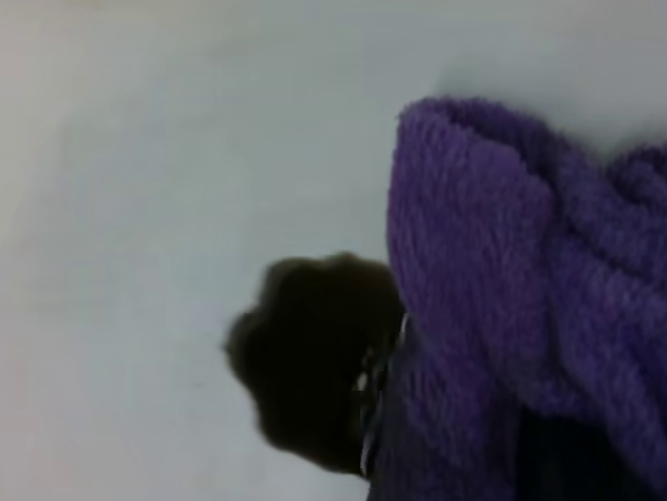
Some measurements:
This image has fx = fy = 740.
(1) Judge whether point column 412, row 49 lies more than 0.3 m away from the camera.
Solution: no
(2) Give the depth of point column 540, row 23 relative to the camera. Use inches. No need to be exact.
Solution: 5 in
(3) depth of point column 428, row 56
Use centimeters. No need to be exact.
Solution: 14 cm
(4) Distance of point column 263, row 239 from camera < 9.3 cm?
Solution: no
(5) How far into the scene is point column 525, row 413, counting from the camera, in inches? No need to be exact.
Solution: 4 in
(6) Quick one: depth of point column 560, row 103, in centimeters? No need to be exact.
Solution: 13 cm
